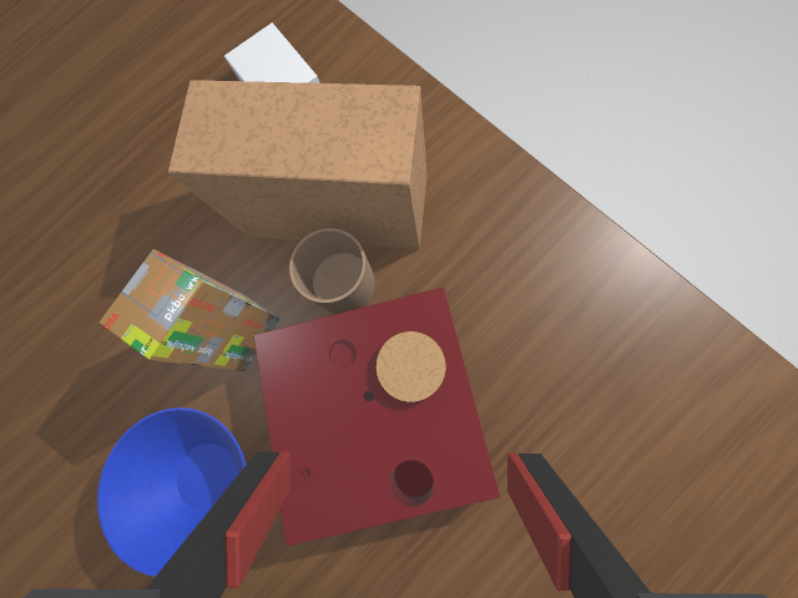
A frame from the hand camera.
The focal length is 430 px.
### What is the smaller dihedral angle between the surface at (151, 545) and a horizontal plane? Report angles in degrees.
About 60°.

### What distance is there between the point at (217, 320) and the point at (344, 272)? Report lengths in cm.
About 10 cm.

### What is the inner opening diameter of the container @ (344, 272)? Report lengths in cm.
About 5 cm.

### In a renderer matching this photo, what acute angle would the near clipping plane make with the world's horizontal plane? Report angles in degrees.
About 14°.

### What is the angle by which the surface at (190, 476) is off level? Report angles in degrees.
About 0°.

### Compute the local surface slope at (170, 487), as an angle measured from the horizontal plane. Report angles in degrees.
About 53°.

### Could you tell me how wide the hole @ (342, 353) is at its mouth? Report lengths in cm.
About 2 cm.

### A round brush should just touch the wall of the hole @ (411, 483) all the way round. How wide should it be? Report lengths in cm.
About 3 cm.

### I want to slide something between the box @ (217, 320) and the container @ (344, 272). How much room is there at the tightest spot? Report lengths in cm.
About 3 cm.

